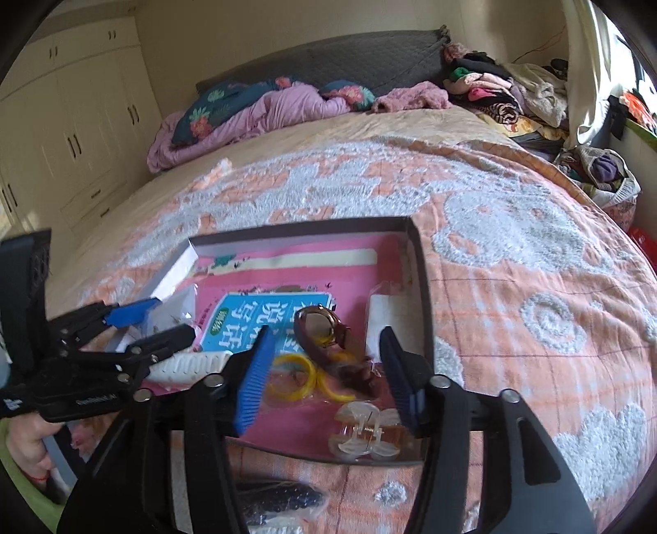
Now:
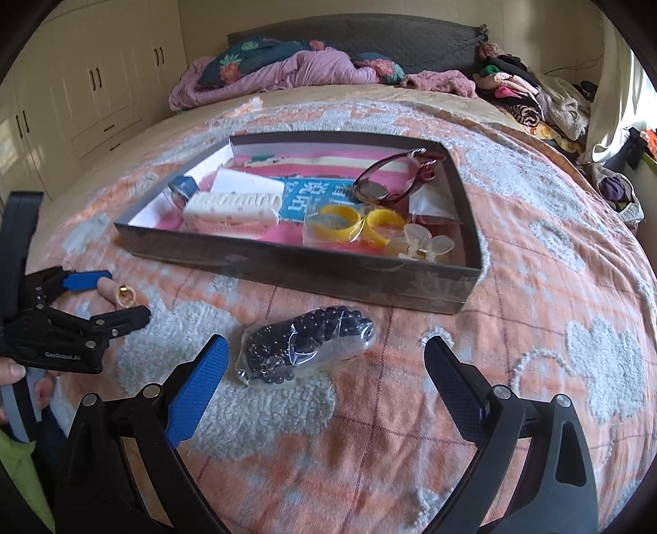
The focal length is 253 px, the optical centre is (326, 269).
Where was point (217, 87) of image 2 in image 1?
[191, 144]
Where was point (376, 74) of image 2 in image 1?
[346, 103]
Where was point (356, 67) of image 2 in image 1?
[325, 99]
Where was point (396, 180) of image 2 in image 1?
[362, 284]
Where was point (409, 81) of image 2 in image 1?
[380, 105]
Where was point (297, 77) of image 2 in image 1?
[268, 120]
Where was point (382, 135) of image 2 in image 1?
[342, 221]
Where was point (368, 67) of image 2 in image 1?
[336, 98]
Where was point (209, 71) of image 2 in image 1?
[180, 129]
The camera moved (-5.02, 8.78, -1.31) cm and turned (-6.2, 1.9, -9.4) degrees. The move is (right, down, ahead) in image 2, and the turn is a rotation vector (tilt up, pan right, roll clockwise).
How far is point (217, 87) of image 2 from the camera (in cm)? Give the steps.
In image 1: (191, 144)
Lens distortion: too large to triangulate
Depth by eye ≈ 113.5 cm
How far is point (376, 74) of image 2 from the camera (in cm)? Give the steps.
In image 1: (346, 103)
Lens distortion: too large to triangulate
Depth by eye ≈ 109.9 cm
